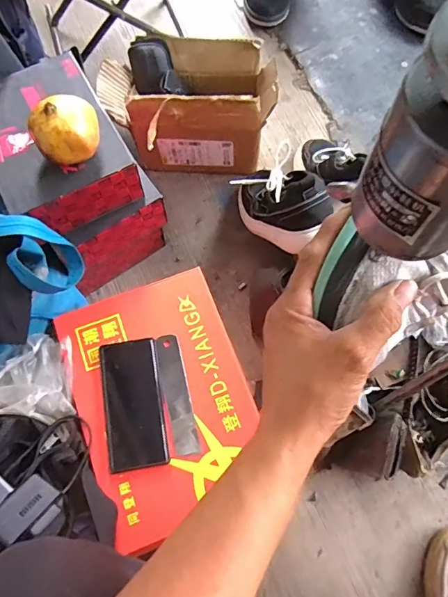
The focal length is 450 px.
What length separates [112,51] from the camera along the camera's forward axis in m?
0.886

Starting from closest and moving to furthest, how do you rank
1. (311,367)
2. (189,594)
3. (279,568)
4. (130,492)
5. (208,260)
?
(189,594) < (311,367) < (130,492) < (279,568) < (208,260)

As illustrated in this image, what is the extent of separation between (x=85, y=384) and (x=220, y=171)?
0.464 meters

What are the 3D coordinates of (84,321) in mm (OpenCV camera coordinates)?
(-195, 33, 627)

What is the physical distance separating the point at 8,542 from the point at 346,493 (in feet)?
1.511

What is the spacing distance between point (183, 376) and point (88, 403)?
127 millimetres

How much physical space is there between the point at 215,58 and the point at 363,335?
59.9 centimetres

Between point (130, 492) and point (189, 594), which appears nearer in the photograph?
point (189, 594)

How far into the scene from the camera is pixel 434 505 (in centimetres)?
67.1

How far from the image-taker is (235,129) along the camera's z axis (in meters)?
0.711

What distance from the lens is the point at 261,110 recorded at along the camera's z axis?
0.683 meters

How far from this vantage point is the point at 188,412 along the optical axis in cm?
59.0

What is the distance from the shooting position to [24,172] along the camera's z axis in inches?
22.23

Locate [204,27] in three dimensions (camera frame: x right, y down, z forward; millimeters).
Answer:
(-42, -578, 959)

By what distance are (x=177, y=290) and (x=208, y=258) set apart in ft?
0.559

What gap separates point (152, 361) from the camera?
605 millimetres

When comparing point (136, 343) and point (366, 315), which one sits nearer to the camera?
point (366, 315)

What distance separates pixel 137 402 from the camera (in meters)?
0.588

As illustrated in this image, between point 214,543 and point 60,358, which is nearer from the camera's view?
point 214,543

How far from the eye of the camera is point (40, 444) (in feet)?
1.891

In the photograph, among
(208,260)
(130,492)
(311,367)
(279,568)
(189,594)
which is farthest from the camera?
(208,260)

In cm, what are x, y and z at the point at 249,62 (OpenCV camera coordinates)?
(4.0, -37.4, 71.3)

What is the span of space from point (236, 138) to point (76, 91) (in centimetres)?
25.5
